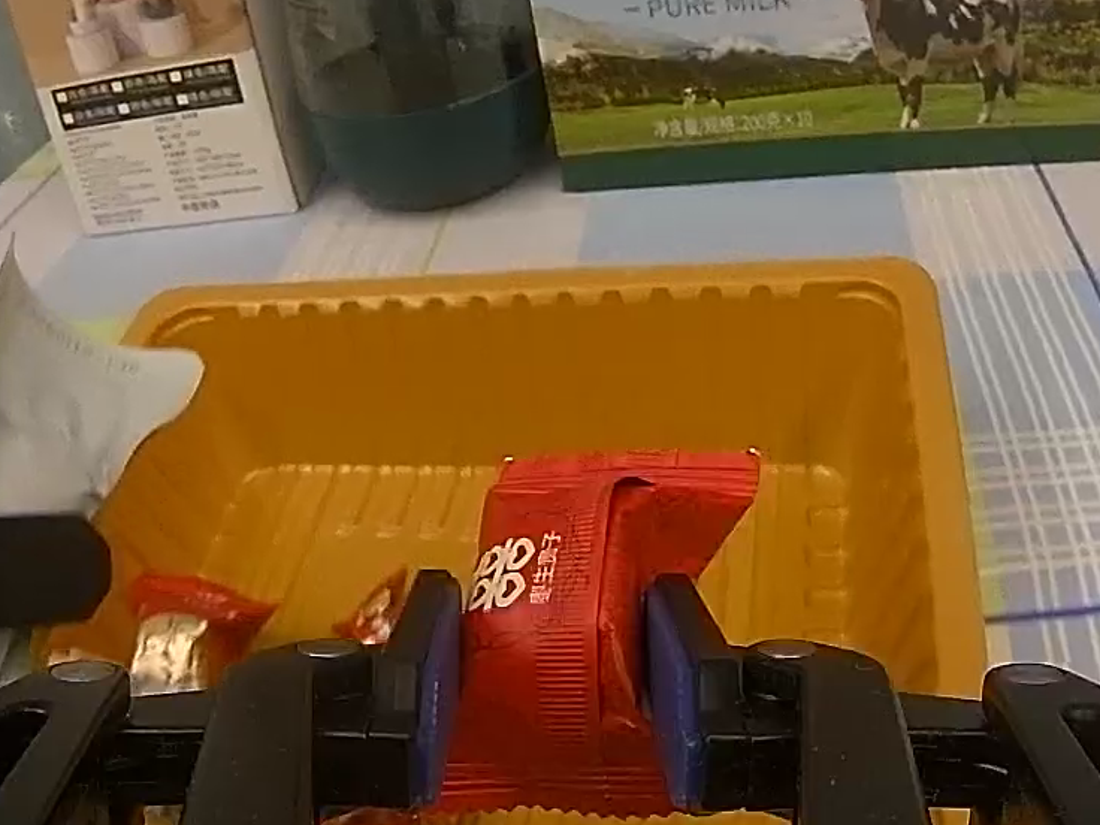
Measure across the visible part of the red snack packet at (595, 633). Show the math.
True span ≈ 5.0 cm
Opposite edges: (564, 809), (629, 451)
Span in pixels = √((629 − 564)² + (809 − 451)²) = 364 px
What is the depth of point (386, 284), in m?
0.371
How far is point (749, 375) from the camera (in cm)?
35.1
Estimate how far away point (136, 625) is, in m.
0.314
